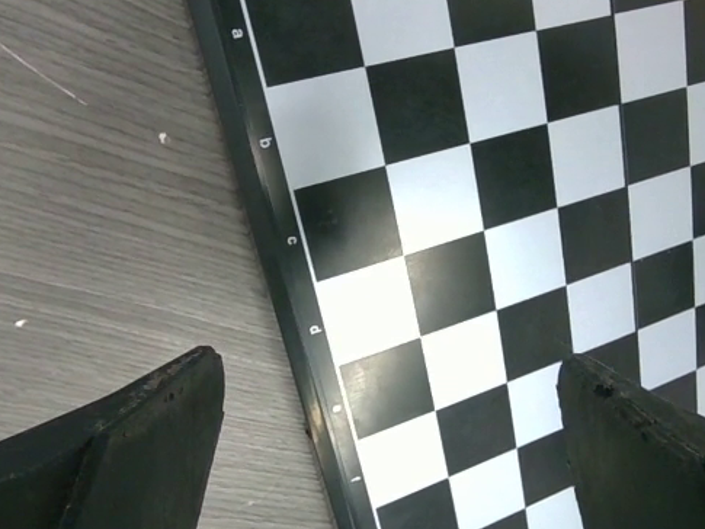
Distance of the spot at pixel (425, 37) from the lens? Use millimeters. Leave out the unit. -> 202
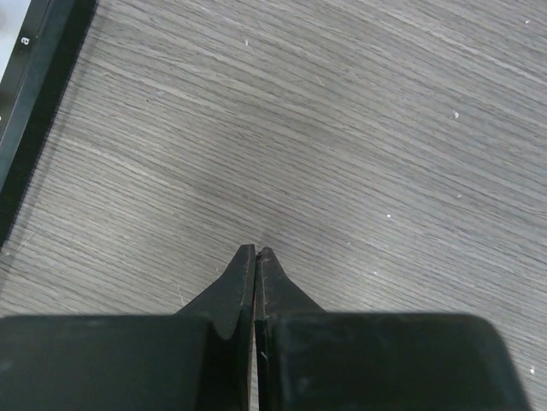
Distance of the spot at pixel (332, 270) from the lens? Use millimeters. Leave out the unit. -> 165
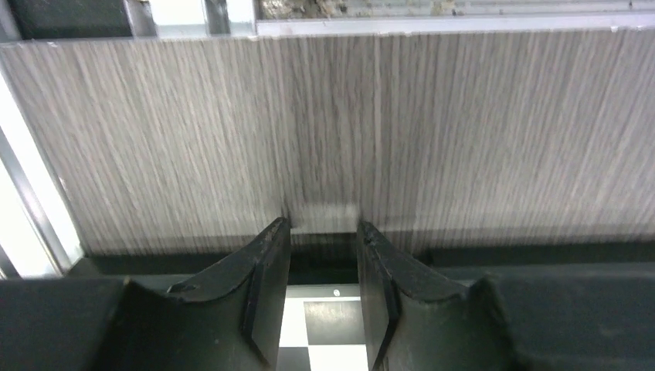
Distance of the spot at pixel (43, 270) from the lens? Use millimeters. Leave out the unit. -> 167
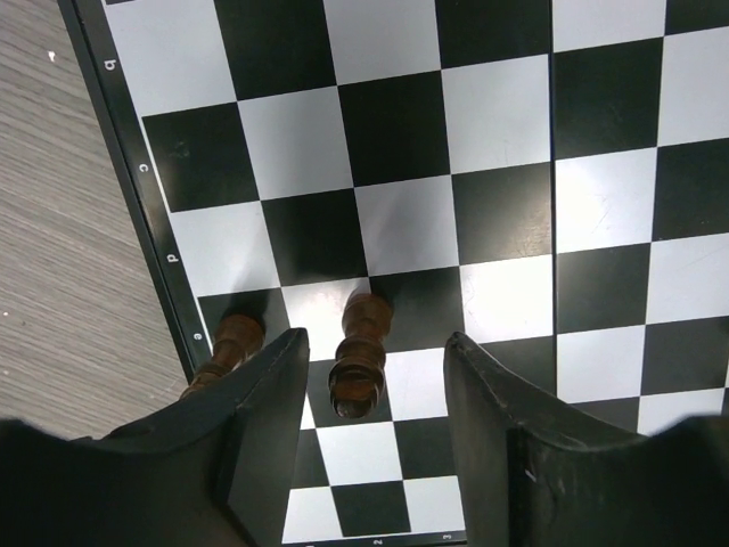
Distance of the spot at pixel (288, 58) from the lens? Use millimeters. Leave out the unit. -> 148
